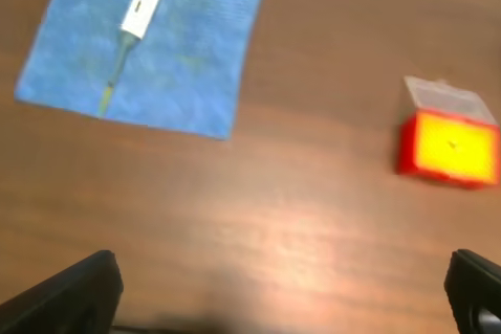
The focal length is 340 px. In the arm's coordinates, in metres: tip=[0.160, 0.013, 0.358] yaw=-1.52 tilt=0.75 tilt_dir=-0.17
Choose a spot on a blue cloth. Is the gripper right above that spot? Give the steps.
Blue cloth: pixel (178, 87)
Going straight down, the gripper lands at: (235, 244)
Offset right in the picture ≈ -0.093 m
Offset up in the picture ≈ 0.213 m
Picture right, in the arm's axes = (cos(yaw), sin(yaw)) = (cos(-1.52), sin(-1.52)) = (0.051, -0.999)
Picture up, in the arm's axes = (-sin(yaw), cos(yaw)) = (0.999, 0.051)
Move = offset right * picture right + offset up * picture up = -0.093 * (0.051, -0.999) + 0.213 * (0.999, 0.051) = (0.208, 0.104) m
Target = tip + move = (0.160, 0.013) + (0.208, 0.104) = (0.368, 0.117) m
Distance to move = sqrt(0.208^2 + 0.104^2) = 0.233 m
Lined up (within 0.02 m)? 0.233 >= 0.02, so no
